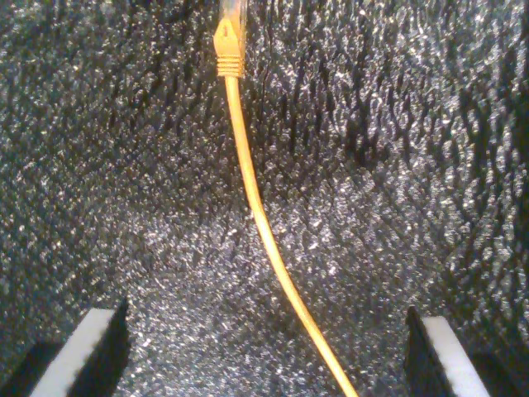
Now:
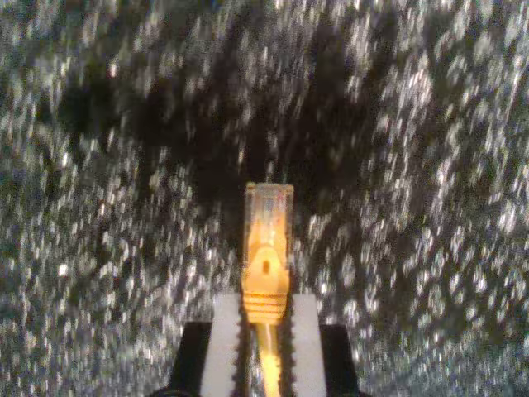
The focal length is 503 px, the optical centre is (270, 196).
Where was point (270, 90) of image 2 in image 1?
out of view
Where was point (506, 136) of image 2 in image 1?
out of view
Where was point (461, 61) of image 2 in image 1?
out of view
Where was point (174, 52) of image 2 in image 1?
out of view
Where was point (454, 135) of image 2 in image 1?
out of view
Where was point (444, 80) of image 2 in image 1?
out of view
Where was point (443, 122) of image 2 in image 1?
out of view
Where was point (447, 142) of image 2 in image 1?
out of view
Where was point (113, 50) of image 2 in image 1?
out of view
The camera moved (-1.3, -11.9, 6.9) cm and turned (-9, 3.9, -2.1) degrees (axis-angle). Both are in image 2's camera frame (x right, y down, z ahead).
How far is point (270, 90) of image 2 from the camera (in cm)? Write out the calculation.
Same point in image 1: out of view, so can't triangulate
Depth ≈ 14.0 cm
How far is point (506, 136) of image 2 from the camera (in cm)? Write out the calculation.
Same point in image 1: out of view, so can't triangulate
Depth ≈ 15.8 cm
